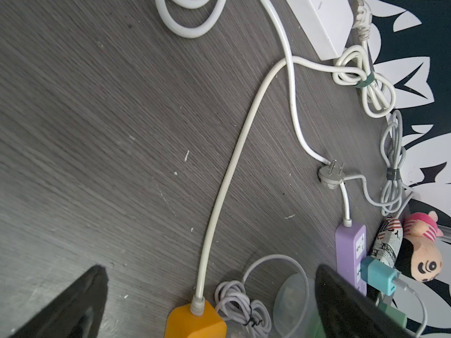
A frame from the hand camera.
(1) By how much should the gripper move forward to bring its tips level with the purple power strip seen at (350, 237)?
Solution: 205 millimeters
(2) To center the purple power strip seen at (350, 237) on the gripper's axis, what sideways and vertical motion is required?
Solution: 245 millimeters to the right and 190 millimeters down
